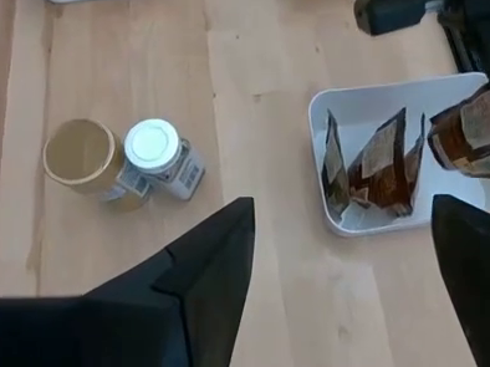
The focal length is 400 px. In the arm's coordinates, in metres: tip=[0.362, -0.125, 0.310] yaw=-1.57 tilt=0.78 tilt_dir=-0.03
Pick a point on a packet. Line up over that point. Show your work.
Packet: pixel (488, 142)
Spot straight below the gripper: (305, 293)
Gap right in the image ~ 0.129 m
Gap up in the image ~ 0.092 m
Image right, in the arm's axes = (cos(yaw), sin(yaw)) = (cos(-1.57), sin(-1.57)) = (0.001, -1.000)
Image up, in the arm's axes = (-sin(yaw), cos(yaw)) = (1.000, 0.001)
Move = gap right * image right + gap up * image up = 0.129 * (0.001, -1.000) + 0.092 * (1.000, 0.001) = (0.092, -0.129) m
Target = tip + move = (0.362, -0.125) + (0.092, -0.129) = (0.454, -0.254) m
Length of the move = sqrt(0.092**2 + (-0.129)**2) = 0.158 m
Lined up before moving (within 0.02 m)? 0.158 >= 0.02, so no
